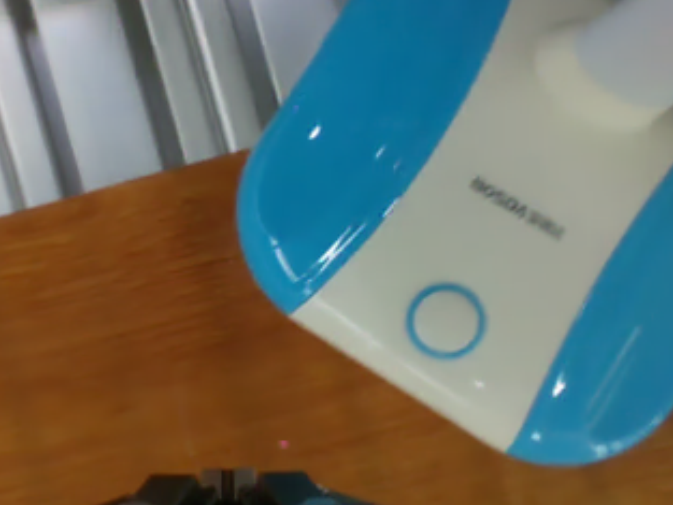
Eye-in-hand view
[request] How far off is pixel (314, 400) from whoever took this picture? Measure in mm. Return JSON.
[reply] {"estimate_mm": 345}
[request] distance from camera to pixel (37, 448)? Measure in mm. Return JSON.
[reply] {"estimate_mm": 334}
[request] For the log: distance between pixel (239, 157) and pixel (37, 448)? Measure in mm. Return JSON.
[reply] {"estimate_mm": 124}
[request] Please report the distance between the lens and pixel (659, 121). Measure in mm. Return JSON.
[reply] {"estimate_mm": 321}
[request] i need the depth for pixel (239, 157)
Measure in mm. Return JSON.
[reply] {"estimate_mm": 339}
